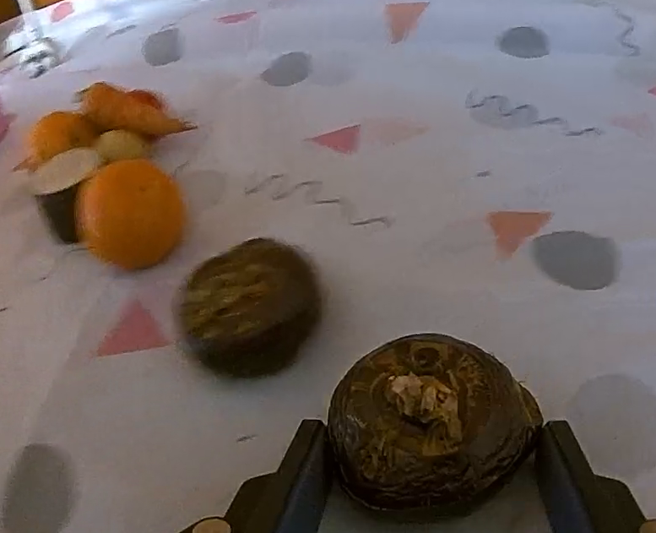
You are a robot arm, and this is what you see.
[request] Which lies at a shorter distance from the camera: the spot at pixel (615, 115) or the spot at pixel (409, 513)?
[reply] The spot at pixel (409, 513) sits closer.
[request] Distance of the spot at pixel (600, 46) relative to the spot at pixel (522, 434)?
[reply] Close to 25.6 centimetres.
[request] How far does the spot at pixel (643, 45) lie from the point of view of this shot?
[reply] 24.6 centimetres from the camera.
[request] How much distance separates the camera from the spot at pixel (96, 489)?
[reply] The spot at pixel (96, 489) sits about 12.3 centimetres away.
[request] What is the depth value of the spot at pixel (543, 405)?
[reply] The spot at pixel (543, 405) sits about 12.3 centimetres away.
